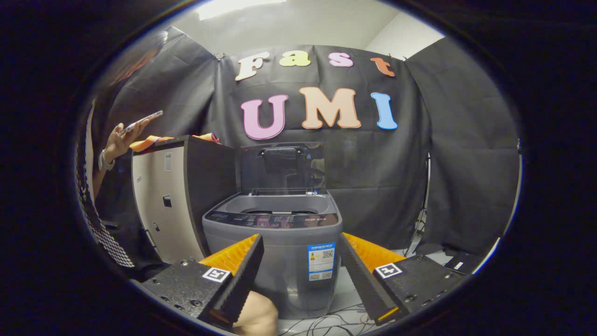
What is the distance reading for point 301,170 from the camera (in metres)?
0.583

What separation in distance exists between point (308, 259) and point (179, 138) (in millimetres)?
478

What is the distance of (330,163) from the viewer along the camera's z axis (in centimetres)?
79.5

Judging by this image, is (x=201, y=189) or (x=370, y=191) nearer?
(x=201, y=189)

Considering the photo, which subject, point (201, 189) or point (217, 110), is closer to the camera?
point (201, 189)

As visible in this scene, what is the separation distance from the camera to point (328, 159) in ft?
2.607

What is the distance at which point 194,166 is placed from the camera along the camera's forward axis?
33.8 cm

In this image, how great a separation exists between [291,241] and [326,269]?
0.434 ft

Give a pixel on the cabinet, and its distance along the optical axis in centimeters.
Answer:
(182, 195), 31.6 centimeters

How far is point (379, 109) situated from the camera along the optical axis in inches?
30.06

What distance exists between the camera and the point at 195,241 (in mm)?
328

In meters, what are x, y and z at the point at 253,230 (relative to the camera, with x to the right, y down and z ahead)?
(-0.101, 0.136, 0.291)

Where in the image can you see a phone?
[150,117]

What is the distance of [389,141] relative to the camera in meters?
0.779

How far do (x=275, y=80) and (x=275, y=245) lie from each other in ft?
3.164

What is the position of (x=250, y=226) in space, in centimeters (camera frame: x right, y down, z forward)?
(-11.5, 13.3, 31.1)

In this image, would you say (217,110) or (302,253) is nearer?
(302,253)

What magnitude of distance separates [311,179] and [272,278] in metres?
0.418

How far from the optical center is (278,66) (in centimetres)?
75.2
